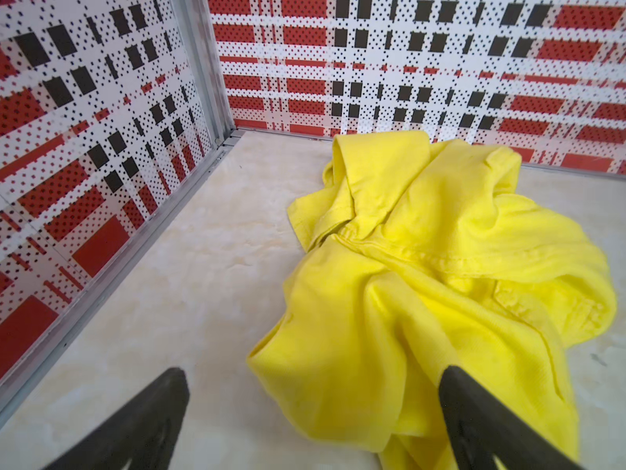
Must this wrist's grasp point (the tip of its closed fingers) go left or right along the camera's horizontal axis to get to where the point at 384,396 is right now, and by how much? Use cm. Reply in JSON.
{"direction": "right", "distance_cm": 4.2}

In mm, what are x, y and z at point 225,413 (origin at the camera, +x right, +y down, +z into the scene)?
(-67, 127, 201)

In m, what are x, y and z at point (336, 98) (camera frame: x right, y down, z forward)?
(0.042, -0.227, 0.466)

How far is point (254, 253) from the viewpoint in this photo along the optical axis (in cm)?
30.4

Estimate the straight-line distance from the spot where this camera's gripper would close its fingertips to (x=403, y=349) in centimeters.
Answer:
9.8

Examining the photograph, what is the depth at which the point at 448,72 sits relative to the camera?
1.317 feet

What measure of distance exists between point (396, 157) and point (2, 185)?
0.374m

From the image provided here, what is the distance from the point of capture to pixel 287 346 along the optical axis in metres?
0.150

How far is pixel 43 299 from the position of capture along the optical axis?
0.287 meters

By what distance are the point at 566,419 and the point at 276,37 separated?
0.516 metres

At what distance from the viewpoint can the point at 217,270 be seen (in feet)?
0.947

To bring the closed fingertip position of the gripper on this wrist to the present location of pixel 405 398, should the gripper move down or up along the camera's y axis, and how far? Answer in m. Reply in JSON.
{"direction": "down", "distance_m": 0.041}

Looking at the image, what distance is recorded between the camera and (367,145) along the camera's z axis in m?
0.283

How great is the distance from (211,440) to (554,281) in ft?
0.887

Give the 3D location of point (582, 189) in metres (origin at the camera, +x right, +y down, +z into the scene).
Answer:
(0.381, -0.060, 0.372)

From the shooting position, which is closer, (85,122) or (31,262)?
(31,262)

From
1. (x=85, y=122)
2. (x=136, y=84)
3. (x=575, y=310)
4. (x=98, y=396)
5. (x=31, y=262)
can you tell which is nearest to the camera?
(x=575, y=310)

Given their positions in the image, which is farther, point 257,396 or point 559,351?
point 257,396

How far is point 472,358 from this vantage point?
16.4cm

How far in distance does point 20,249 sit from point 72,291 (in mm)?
76

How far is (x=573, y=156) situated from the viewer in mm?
438

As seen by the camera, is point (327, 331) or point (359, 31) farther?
point (359, 31)

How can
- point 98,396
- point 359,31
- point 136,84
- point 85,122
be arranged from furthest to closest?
point 359,31 → point 136,84 → point 85,122 → point 98,396

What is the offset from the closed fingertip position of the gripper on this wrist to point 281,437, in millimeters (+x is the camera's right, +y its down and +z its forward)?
(-22, 87, 97)

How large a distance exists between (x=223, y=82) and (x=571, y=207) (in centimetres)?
57.3

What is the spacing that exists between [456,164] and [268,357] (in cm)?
19.5

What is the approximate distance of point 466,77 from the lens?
1.314 ft
